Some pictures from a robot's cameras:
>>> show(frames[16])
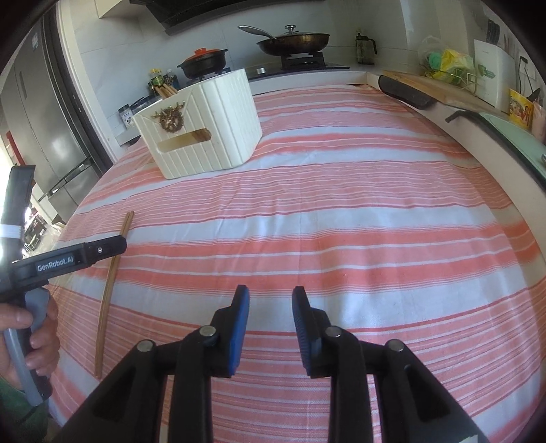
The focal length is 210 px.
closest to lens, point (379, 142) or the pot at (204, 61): Point (379, 142)
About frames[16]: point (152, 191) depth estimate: 29.6 centimeters
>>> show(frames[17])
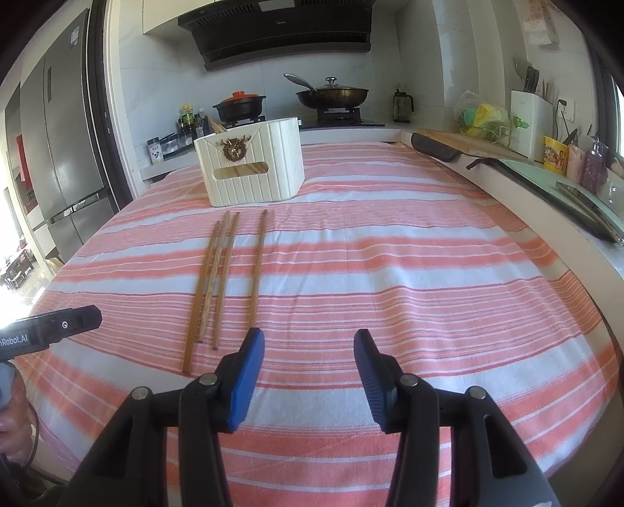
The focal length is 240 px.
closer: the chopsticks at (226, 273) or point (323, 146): The chopsticks at (226, 273)
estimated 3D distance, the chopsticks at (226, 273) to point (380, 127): 79.6 centimeters
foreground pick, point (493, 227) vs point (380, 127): Point (493, 227)
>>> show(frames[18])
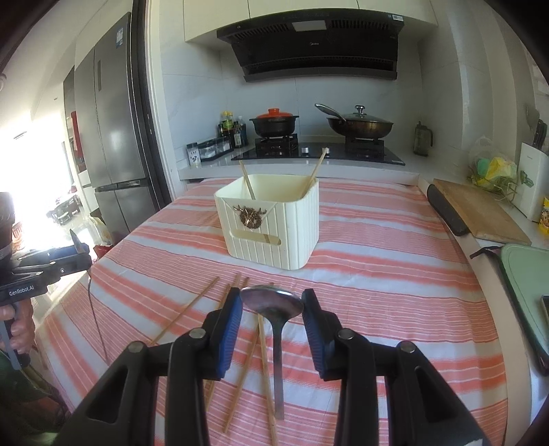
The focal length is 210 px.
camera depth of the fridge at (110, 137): 86.2 centimeters
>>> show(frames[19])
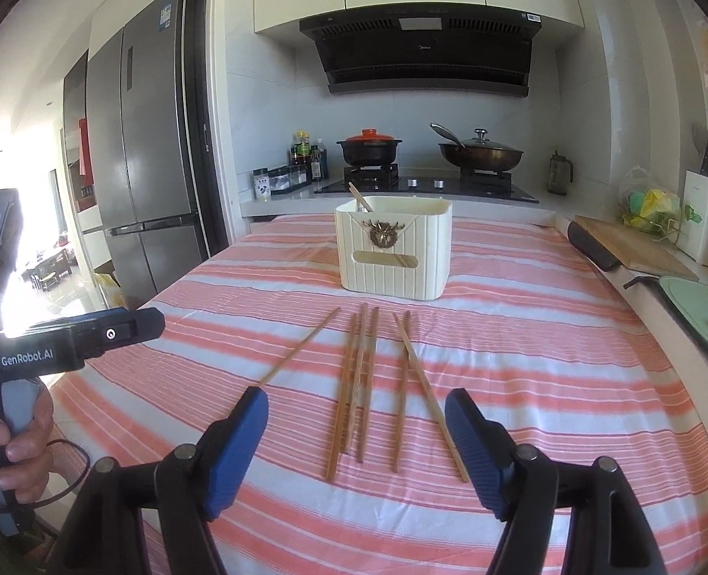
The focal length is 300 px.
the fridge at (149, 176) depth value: 98.3 centimeters
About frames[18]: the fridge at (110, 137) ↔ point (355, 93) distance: 145.5 centimeters
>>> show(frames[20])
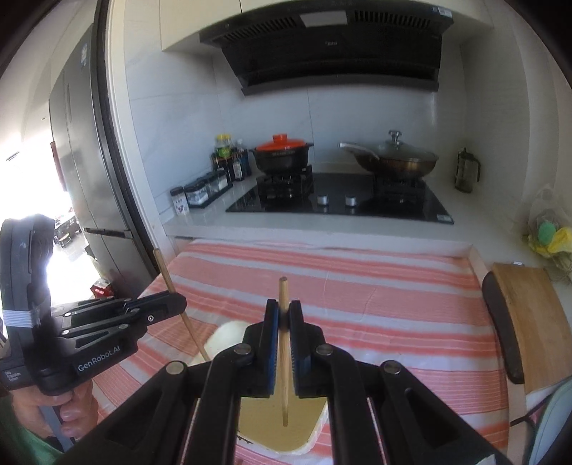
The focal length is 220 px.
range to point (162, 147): 69.4 centimeters
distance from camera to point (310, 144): 75.8 centimeters
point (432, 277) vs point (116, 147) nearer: Point (432, 277)
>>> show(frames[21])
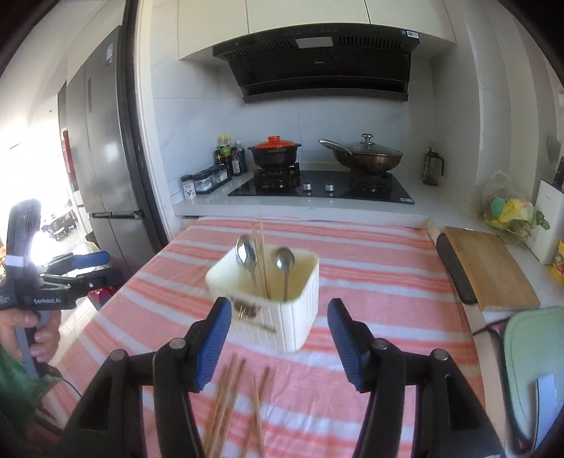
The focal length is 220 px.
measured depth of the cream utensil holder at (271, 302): 27.7 centimeters
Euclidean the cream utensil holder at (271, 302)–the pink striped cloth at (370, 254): 37.2 centimeters
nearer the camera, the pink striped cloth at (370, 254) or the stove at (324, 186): The pink striped cloth
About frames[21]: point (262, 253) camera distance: 40.2 centimeters
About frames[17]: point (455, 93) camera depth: 62.1 centimeters
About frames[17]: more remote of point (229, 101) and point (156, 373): Point (229, 101)
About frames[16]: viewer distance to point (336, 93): 45.6 centimeters
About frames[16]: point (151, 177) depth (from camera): 33.1 centimeters
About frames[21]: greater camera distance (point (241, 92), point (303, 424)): Point (241, 92)
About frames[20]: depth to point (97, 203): 78.2 centimeters
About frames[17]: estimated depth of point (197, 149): 32.3 centimeters
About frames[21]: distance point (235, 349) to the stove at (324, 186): 74.0 centimeters
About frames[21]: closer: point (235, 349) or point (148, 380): Point (148, 380)
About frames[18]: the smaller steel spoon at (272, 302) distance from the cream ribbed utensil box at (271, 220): 20.4 centimeters
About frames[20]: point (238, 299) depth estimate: 46.9 centimeters
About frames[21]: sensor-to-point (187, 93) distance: 82.4 centimeters
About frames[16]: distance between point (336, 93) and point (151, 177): 50.8 centimeters
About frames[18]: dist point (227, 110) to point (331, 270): 132.2 centimeters
